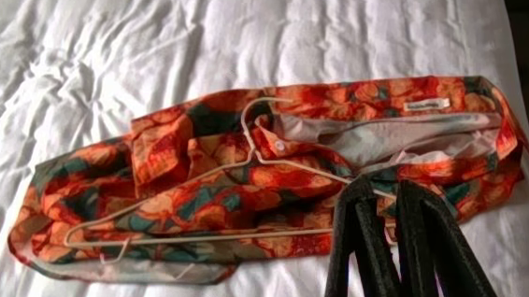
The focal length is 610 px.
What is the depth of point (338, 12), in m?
0.94
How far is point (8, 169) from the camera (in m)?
0.75
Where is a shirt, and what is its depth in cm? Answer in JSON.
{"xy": [233, 183], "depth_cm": 67.9}
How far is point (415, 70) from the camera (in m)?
0.85
